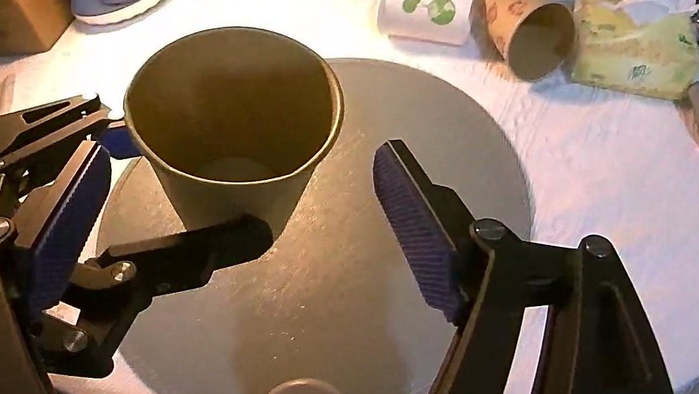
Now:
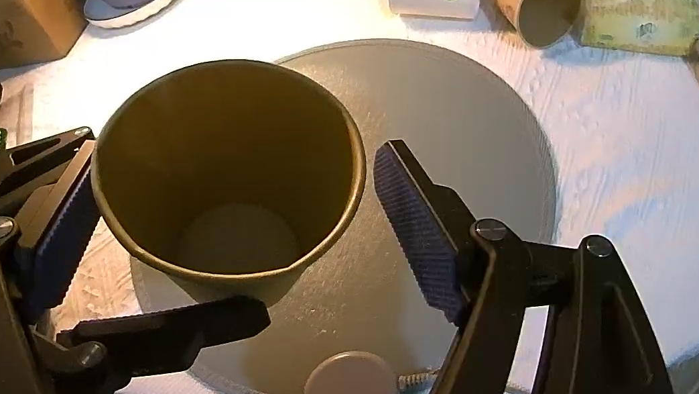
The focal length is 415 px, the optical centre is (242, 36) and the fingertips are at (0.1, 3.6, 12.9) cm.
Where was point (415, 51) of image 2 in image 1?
[400, 74]
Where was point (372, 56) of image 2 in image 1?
[358, 74]
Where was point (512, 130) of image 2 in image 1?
[493, 163]
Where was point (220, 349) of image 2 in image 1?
[178, 363]
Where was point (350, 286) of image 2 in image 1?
[313, 312]
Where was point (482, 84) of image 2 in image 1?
[467, 113]
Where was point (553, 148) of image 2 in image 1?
[532, 186]
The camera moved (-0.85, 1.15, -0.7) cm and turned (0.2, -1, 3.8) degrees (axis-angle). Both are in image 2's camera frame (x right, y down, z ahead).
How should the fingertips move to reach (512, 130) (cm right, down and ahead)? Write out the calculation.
Same point in image 1: (493, 163)
Lens distortion: too large to triangulate
Estimated depth ≈ 24.3 cm
Right of the camera ≈ 19.1 cm
Down from the camera ≈ 6.7 cm
From the fingertips = (right, down, depth) - fingertips = (19.1, 6.7, 24.3) - (0.1, 3.6, 12.9) = (19.0, 3.1, 11.4) cm
Would the fingertips close on that exact spot? no
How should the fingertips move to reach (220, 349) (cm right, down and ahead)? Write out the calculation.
Same point in image 1: (178, 363)
Lens distortion: too large to triangulate
Estimated depth ≈ 20.0 cm
Right of the camera ≈ -1.3 cm
Down from the camera ≈ 19.1 cm
From the fingertips = (right, down, depth) - fingertips = (-1.3, 19.1, 20.0) - (0.1, 3.6, 12.9) = (-1.4, 15.5, 7.1) cm
Would the fingertips close on that exact spot? no
